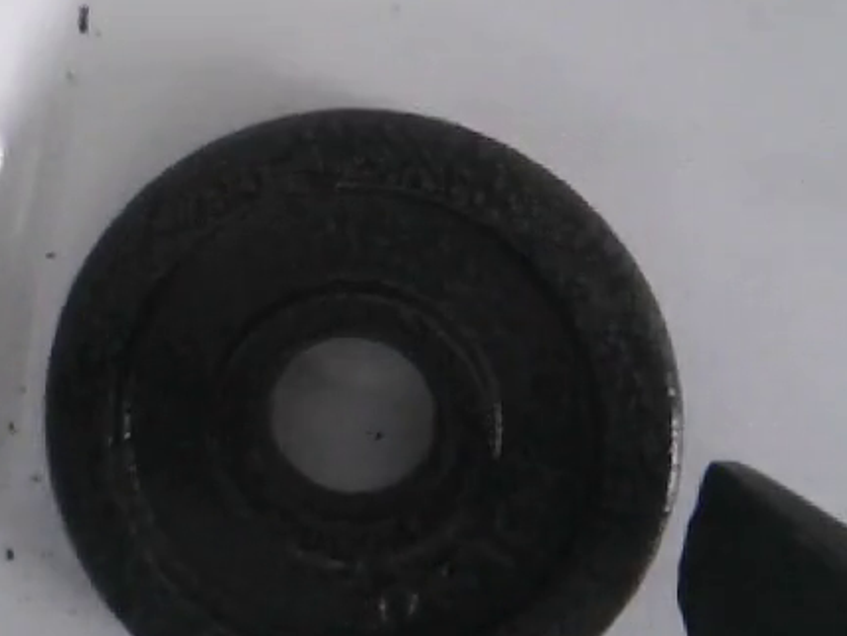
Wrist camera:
the small black disc at [413, 603] left/right of gripper:
right
the small black disc at [413, 603] depth value (inches):
5.4
